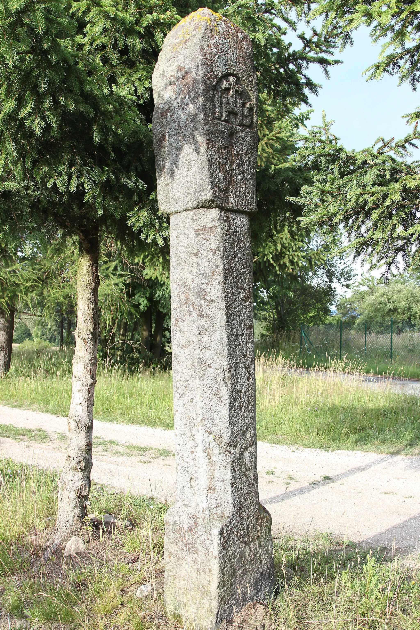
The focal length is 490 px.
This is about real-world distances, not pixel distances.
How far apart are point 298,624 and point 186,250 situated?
2.06 metres

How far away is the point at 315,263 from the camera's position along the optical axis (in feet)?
50.4

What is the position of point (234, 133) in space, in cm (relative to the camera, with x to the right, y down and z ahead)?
(14, -103, 279)

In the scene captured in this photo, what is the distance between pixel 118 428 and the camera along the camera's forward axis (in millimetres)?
8062

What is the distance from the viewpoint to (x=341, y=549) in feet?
12.2

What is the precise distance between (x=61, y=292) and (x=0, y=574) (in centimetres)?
893

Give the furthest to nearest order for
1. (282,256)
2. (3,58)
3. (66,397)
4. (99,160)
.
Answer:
(282,256) > (66,397) > (99,160) > (3,58)

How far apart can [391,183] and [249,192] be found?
10.5ft

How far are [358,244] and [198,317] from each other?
3851mm

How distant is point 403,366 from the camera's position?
1562 centimetres

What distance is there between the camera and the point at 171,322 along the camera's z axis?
2725mm

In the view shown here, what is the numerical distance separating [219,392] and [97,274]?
1.87m

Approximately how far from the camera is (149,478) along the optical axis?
4711 millimetres

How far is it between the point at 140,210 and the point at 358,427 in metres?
5.42

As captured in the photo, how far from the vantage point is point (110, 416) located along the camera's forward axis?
886 cm

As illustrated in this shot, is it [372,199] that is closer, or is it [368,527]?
[368,527]

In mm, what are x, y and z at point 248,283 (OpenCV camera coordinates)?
(217, -179, 2770)

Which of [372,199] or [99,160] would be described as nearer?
[99,160]

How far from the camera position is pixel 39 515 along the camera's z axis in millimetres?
3963

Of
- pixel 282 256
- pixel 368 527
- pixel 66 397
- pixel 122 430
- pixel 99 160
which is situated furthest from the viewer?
pixel 282 256

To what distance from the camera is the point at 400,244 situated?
19.2 feet

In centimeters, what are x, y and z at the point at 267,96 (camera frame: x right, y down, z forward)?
(69, -263, 590)
